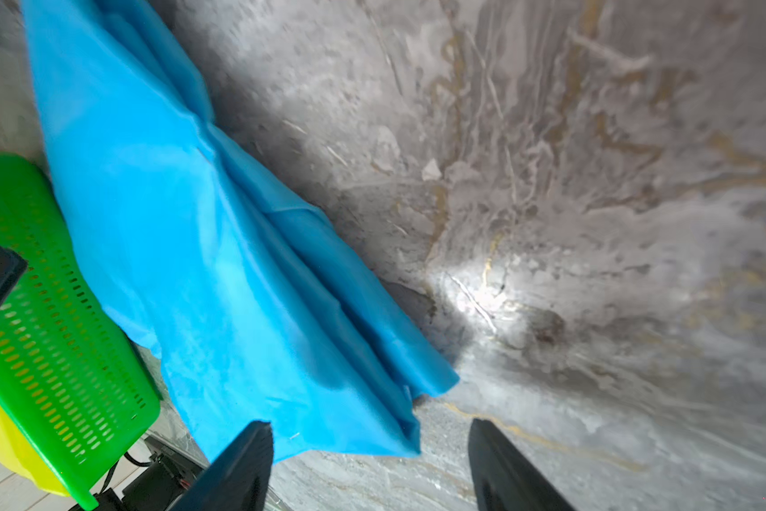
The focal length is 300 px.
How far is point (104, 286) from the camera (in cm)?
22.2
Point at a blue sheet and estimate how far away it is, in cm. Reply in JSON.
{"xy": [218, 267], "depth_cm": 12.3}
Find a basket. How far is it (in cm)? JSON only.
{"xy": [54, 360], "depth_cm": 27.8}
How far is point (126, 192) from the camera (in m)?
0.136
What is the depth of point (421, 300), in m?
0.115
